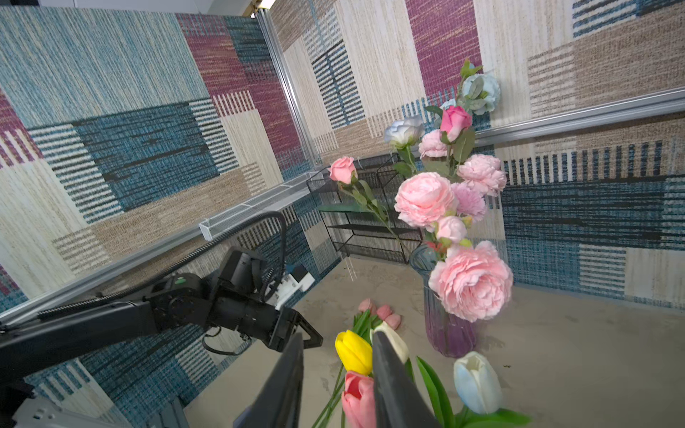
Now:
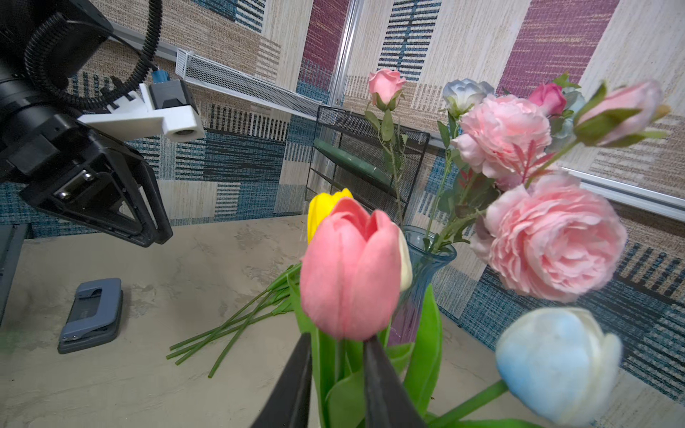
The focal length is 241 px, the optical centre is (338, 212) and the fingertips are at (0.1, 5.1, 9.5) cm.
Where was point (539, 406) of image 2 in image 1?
[475, 410]
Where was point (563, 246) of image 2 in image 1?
[472, 294]
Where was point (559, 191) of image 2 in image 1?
[457, 262]
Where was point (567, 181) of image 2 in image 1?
[460, 250]
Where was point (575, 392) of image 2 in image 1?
[480, 400]
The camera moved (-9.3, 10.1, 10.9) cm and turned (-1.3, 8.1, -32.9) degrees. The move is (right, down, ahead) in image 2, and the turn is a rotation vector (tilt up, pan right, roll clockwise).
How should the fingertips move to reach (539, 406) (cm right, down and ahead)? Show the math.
In image 1: (475, 410)
Lens distortion: small
Without the rotation = (475, 410) rotated by (1.3, -8.1, 32.9) degrees = (315, 426)
Parallax in x = 315 - 539 = -224 px
Pixels from centre = 315 - 338 = -23 px
Depth = (focal length * move right - pixels from centre * move ahead) / parallax = (241 * (-9.3) - (-23) * 10.9) / (-224) = (-2241.3 - (-250.7)) / (-224) = -1990.6 / (-224) = 8.9 cm
Right of the camera ≈ 7.4 cm
Down from the camera ≈ 6.7 cm
Offset = (right, down, depth) - fingertips = (7.4, 6.7, 8.9) - (0.1, 5.1, 9.5) = (7.3, 1.6, -0.6) cm
Between the fingers? no
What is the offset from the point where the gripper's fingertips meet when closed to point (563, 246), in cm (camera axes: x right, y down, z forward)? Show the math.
In image 1: (472, 294)
Lens distortion: small
Without the rotation = (472, 294) rotated by (1.3, -8.1, 32.9) degrees = (372, 331)
Parallax in x = 372 - 563 = -191 px
Pixels from centre = 372 - 338 = 34 px
Depth = (focal length * move right - pixels from centre * move ahead) / parallax = (241 * (-9.3) - 34 * 10.9) / (-191) = (-2241.3 - 370.6) / (-191) = -2611.9 / (-191) = 13.7 cm
Right of the camera = (x - centre x) * depth / focal length = (563 - 338) * 13.7 / 241 = 12.8 cm
Down from the camera = (y - centre y) * depth / focal length = (246 - 212) * 13.7 / 241 = 1.9 cm
Offset = (right, down, depth) - fingertips = (12.8, 1.9, 13.7) - (0.1, 5.1, 9.5) = (12.7, -3.2, 4.2) cm
Between the fingers? no
